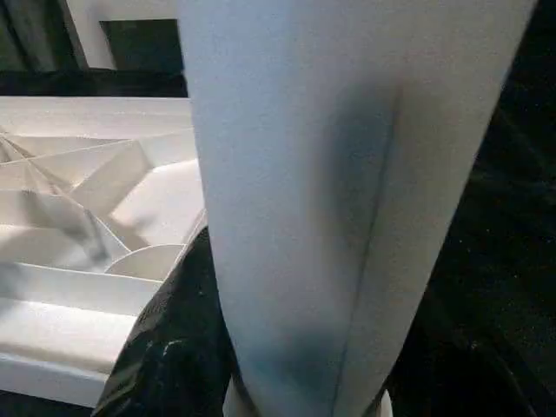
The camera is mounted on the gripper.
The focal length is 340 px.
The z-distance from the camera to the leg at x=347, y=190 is 5.0 cm.
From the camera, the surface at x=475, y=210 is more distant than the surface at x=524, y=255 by 4.7 cm.
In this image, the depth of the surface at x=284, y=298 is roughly 6.1 cm.
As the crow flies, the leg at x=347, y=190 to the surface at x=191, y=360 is 4.3 cm.
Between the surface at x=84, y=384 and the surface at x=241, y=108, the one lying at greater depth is the surface at x=84, y=384.
